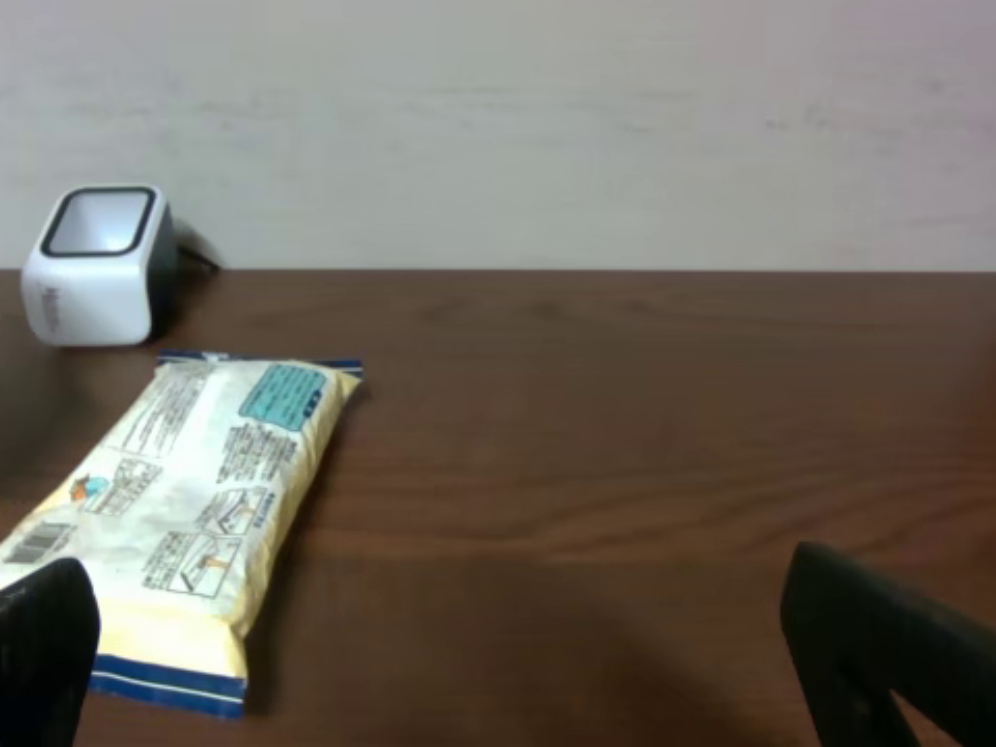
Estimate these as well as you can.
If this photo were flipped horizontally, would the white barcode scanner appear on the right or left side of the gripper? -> right
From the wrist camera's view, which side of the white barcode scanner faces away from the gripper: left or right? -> left
